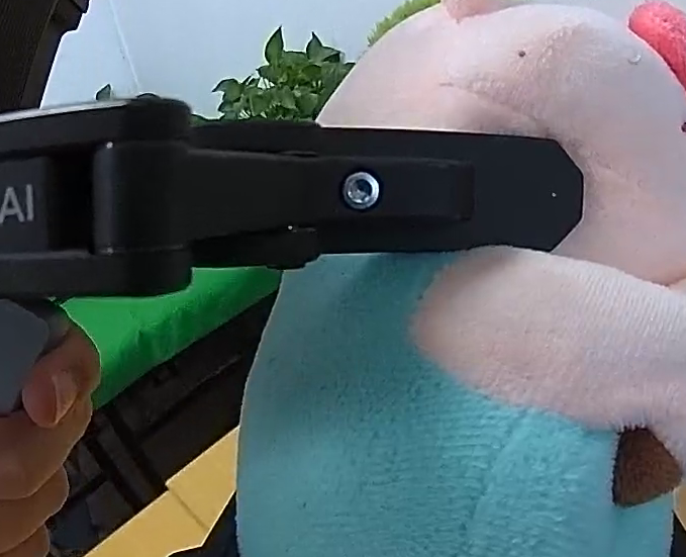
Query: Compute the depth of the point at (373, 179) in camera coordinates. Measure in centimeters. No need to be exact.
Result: The point at (373, 179) sits about 7cm away.
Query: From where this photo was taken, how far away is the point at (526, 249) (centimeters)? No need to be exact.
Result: Maybe 8cm.
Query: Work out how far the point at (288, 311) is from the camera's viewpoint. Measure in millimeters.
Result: I'd say 94mm.
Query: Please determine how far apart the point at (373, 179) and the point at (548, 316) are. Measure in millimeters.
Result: Straight line: 27mm.
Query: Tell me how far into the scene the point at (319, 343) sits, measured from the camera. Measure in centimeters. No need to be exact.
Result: It's roughly 9cm from the lens.
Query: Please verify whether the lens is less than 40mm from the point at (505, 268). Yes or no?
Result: No.
